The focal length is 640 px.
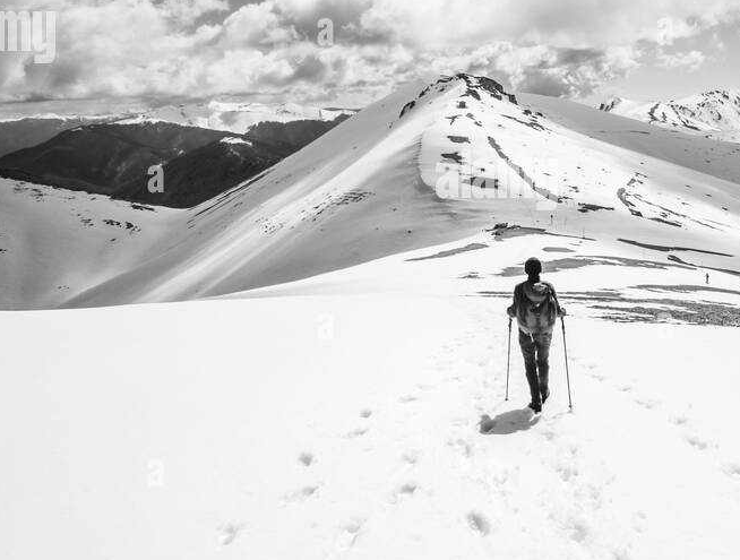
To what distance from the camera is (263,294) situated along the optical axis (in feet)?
123

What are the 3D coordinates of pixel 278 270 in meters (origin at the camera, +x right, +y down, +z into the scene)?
(-10.37, -1.31, 81.67)

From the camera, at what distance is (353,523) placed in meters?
8.01

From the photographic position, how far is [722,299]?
105 ft

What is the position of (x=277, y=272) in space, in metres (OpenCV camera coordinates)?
(-10.47, -1.17, 81.38)

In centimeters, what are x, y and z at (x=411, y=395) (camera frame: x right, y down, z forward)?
(93, 233, 1331)

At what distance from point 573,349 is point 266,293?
78.0ft

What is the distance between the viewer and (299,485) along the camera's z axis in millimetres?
9133

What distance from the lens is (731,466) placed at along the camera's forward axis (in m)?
8.55

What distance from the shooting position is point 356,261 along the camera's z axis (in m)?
71.0

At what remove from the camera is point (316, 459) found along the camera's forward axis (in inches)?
394

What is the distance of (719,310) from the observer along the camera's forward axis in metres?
26.4

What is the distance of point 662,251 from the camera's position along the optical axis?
5659 cm
